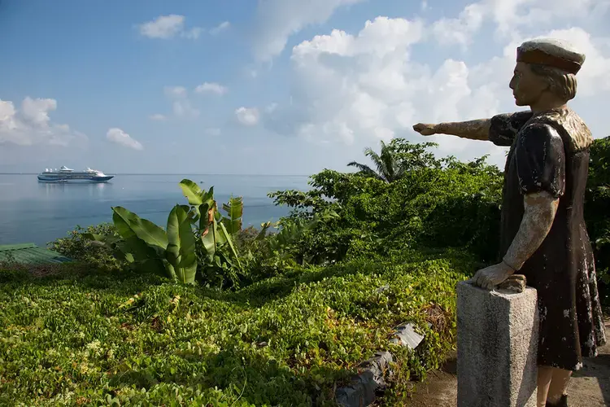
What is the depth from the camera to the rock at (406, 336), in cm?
317.4
